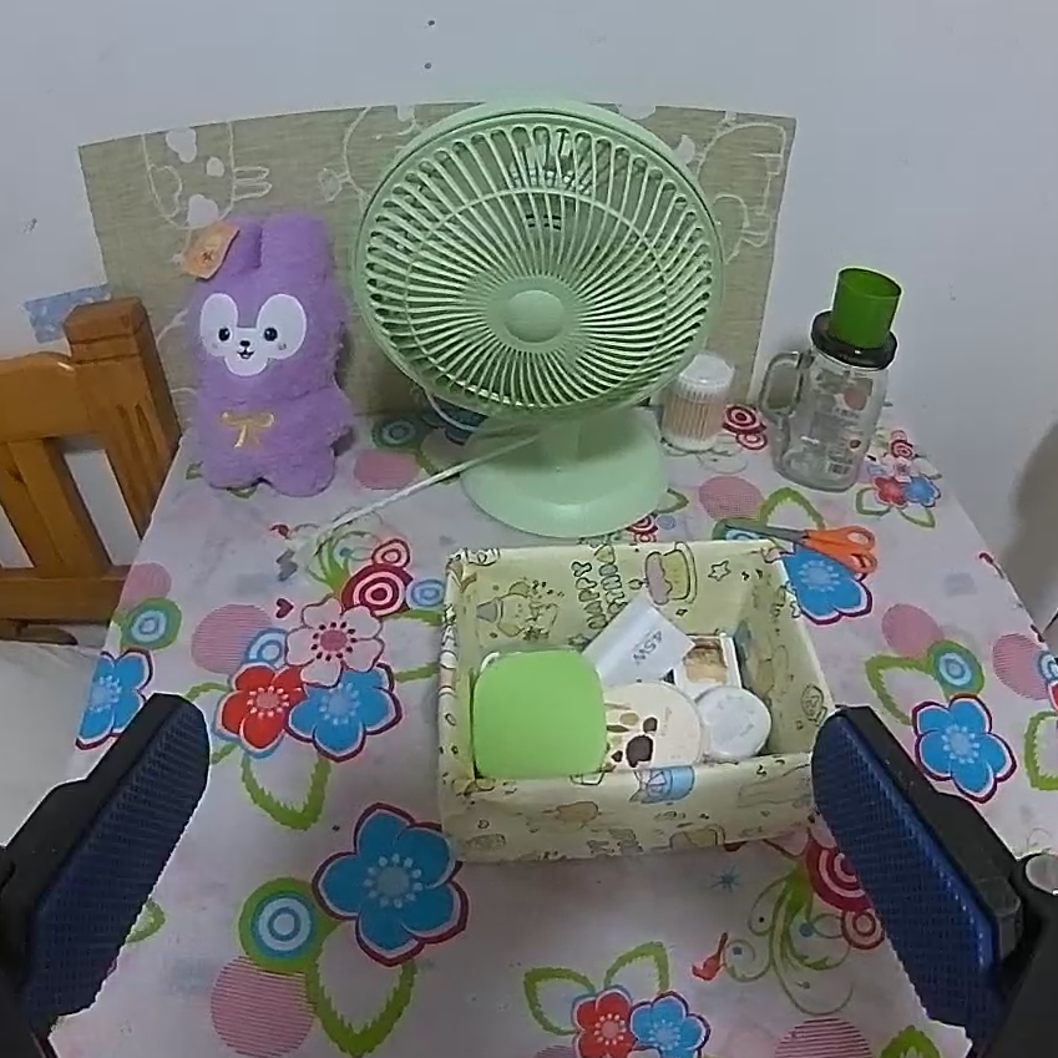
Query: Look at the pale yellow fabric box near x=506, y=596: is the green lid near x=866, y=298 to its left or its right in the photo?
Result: right
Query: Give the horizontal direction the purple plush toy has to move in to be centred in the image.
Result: right
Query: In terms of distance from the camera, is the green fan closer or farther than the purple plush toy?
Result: closer
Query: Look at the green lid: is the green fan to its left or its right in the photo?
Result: left
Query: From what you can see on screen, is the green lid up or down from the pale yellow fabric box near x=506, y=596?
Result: up
